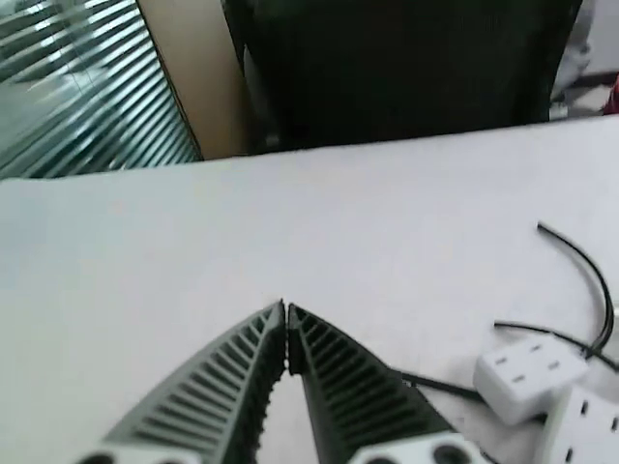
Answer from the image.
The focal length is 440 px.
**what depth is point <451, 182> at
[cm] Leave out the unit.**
31

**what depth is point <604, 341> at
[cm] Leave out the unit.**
21

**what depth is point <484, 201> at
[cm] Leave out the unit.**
29

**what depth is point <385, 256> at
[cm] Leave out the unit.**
27

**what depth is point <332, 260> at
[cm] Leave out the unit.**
28

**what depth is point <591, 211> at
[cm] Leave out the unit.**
27

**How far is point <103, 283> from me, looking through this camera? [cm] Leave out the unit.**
30

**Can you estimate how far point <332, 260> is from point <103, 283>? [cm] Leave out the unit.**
16

